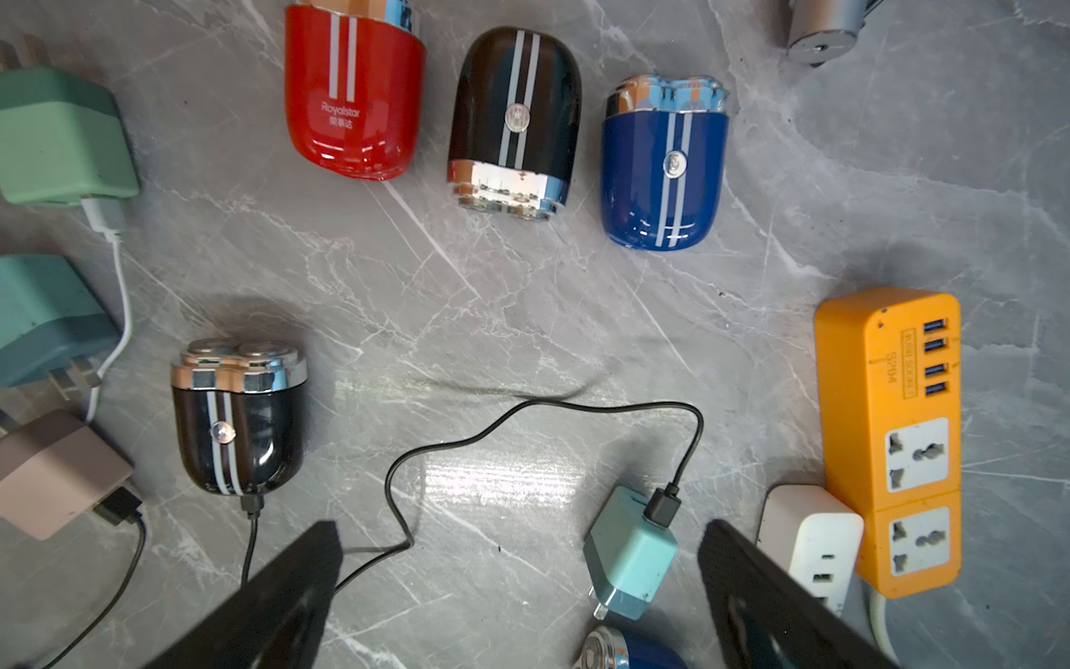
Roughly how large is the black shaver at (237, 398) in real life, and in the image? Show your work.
Actual span ≈ 6.9 cm
Opposite edges: (232, 494), (241, 342)
Apparent span = √((241 - 232)² + (494 - 342)²) = 152 px
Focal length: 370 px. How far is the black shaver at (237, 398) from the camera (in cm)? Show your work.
Depth = focal length · actual span / apparent span = 370 · 6.9 / 152 = 16.8 cm
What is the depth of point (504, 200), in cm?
16.4
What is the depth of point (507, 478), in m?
0.220
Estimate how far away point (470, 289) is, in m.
0.199
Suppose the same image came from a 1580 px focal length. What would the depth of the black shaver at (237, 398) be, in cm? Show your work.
Depth = focal length · actual span / apparent span = 1580 · 6.9 / 152 = 71.7 cm
